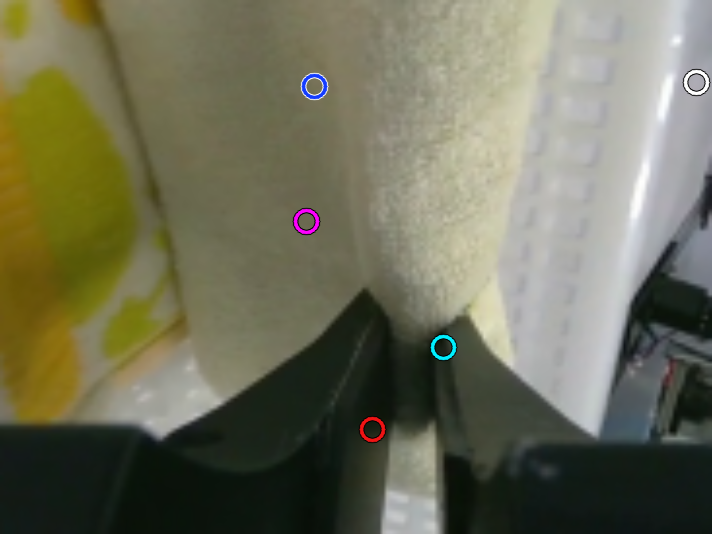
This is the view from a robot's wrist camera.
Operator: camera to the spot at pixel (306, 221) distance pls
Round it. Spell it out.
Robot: Fifteen centimetres.
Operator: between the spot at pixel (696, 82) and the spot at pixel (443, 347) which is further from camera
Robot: The spot at pixel (696, 82).
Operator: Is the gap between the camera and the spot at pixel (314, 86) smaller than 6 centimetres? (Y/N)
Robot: N.
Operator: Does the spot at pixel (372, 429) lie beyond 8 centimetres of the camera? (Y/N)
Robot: Y.
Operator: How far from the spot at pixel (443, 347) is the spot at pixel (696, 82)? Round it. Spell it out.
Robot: Seventy-four centimetres.
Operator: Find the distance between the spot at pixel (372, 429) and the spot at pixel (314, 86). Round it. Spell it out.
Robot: Six centimetres.
